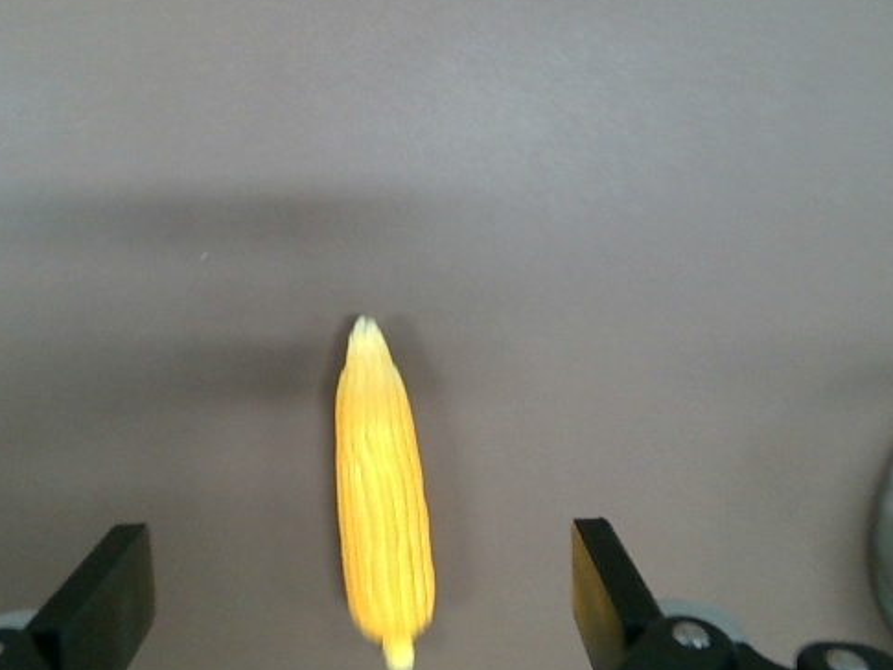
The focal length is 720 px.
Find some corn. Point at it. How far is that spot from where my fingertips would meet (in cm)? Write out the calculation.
Where the fingertips would meet: pixel (364, 529), depth ≈ 16.4 cm
Corn: pixel (389, 566), depth ≈ 38.3 cm
Ahead = object depth - fingertip depth = 38.3 - 16.4 = 21.9 cm
Right of the fingertips ≈ -0.1 cm
Down from the fingertips ≈ 10.0 cm
Straight-line distance = sqrt(ahead^2 + right^2 + down^2) = sqrt(21.9^2 + (-0.1)^2 + 10.0^2) = 24.1 cm
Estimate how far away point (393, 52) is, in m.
0.38
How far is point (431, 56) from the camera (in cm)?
38.2
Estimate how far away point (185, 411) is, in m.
0.41
